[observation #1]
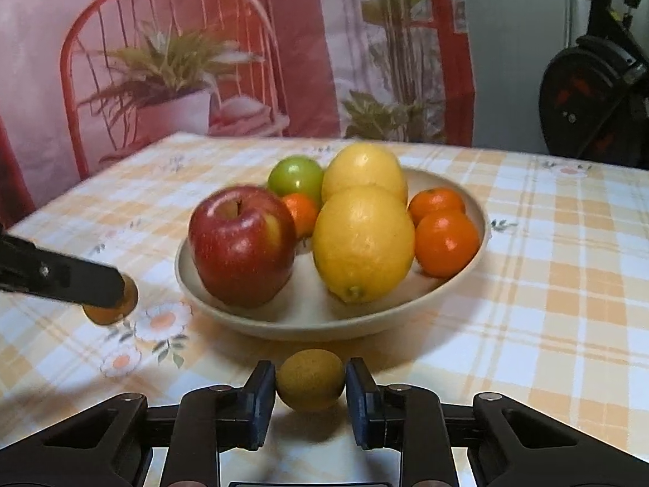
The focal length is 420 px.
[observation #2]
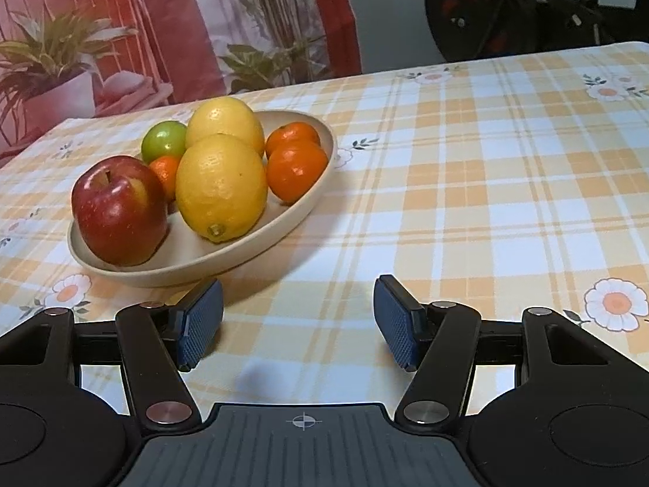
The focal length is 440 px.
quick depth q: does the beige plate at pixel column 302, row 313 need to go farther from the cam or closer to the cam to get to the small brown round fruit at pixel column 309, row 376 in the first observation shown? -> closer
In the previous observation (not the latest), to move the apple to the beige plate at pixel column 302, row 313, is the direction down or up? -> down
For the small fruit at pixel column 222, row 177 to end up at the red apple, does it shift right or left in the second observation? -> left
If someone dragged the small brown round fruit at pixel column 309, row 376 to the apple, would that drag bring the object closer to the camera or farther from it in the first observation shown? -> farther
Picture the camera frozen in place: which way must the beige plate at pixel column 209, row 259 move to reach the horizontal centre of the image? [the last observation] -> right
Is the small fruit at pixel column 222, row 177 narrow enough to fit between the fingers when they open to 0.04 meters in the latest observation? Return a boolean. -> False
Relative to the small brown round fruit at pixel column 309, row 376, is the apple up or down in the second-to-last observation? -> up
